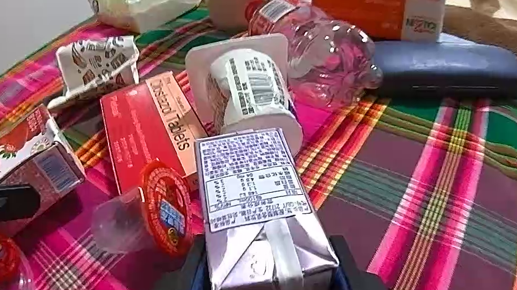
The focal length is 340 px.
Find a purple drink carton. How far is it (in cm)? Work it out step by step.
Pixel: (260, 221)
Endpoints: (206, 241), (321, 227)
Span in the image = sqrt((321 - 206)^2 + (241 - 227)^2) = 116 px
Actual span: about 3.4 cm
Depth = focal length * actual span / span in the image = 340 * 3.4 / 116 = 10.0 cm
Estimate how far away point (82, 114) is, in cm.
25.5
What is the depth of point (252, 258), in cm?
9.3
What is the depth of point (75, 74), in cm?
26.6
